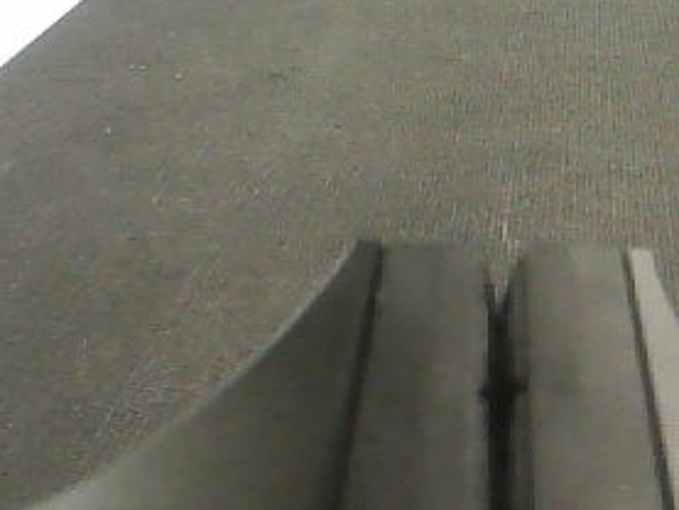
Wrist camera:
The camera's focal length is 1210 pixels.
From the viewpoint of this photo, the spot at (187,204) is 440 mm away.
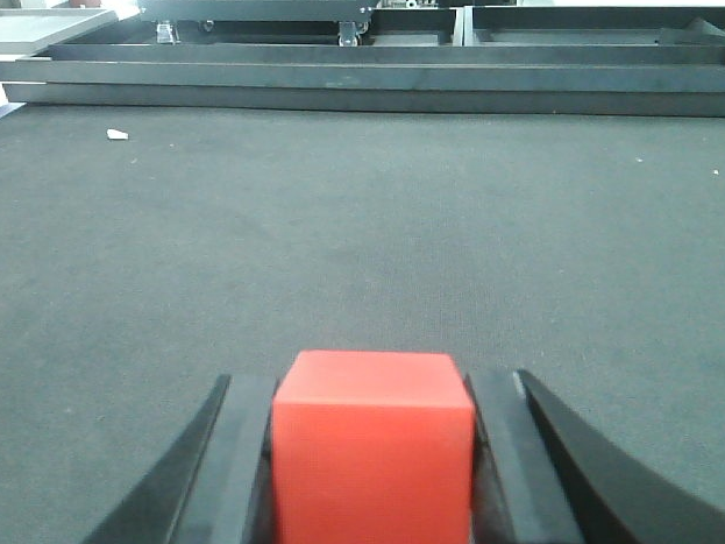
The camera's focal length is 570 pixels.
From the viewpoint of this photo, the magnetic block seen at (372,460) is 97 mm away.
